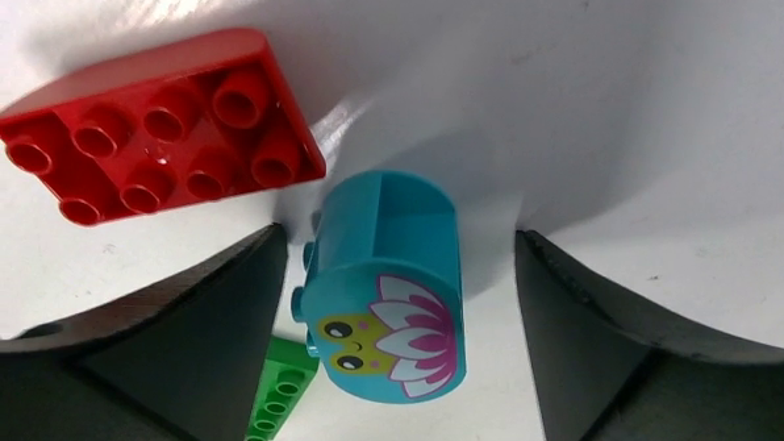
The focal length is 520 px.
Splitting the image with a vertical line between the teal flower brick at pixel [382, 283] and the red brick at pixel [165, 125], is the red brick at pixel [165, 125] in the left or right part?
Left.
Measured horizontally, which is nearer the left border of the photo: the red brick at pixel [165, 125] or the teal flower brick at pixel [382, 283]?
The red brick.
